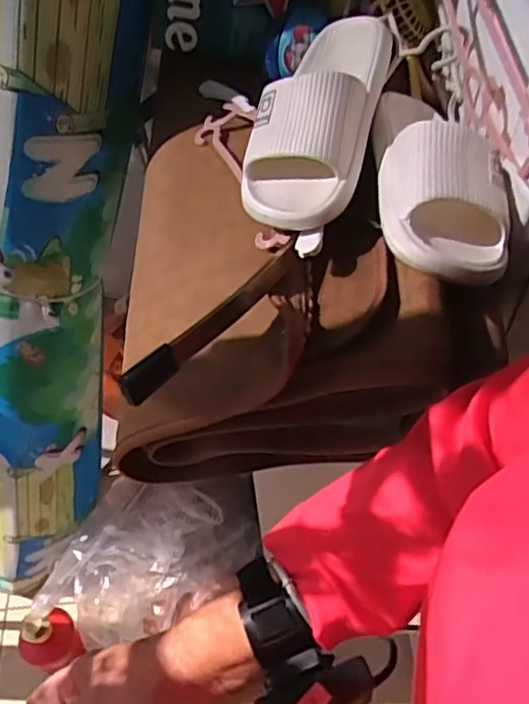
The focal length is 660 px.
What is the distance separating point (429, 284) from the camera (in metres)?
0.517

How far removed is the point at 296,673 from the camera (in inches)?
15.34

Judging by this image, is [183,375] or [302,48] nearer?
[183,375]

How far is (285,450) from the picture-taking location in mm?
577

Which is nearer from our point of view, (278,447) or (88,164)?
(278,447)

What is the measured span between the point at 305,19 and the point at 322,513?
1.644 feet

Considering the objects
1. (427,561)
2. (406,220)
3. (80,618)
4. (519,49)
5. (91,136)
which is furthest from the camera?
(80,618)

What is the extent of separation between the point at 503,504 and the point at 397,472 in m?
0.112

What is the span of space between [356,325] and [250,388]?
96 mm

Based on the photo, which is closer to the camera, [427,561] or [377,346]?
[427,561]

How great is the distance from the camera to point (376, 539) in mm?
384

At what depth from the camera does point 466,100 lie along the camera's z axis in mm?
616

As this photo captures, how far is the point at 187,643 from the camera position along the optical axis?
0.394 metres

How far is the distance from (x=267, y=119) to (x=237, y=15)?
0.248 metres

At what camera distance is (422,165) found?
534 millimetres

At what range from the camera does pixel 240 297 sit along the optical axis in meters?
0.543

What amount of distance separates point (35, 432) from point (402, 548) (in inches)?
29.65

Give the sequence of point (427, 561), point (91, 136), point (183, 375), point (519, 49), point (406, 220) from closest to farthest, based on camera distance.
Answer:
point (427, 561), point (406, 220), point (183, 375), point (519, 49), point (91, 136)

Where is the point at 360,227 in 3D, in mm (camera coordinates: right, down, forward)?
(85, -109, 579)

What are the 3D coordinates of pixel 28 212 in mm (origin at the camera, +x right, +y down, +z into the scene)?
(-282, -167, 784)

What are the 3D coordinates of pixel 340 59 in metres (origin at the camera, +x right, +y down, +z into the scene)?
(0.075, -0.288, 0.642)

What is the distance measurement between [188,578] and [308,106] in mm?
925

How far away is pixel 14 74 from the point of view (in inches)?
26.88
